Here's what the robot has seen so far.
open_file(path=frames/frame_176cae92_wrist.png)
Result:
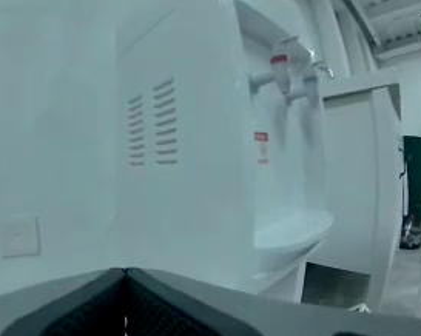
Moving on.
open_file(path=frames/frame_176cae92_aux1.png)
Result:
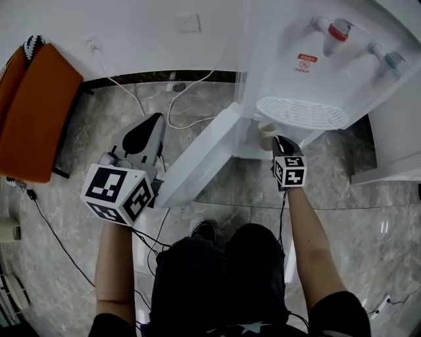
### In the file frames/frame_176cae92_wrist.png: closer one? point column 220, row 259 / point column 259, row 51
point column 220, row 259

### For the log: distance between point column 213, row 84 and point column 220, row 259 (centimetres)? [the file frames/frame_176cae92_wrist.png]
approximately 20.1 cm

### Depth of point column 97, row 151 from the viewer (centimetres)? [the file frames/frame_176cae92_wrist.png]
approximately 50.8 cm

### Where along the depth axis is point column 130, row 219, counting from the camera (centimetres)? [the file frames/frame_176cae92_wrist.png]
approximately 40.1 cm

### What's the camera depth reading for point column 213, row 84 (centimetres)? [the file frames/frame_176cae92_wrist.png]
approximately 26.5 cm

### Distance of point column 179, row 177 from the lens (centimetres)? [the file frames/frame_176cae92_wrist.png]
approximately 31.0 cm

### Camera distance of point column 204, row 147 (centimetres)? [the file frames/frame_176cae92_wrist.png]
approximately 28.1 cm

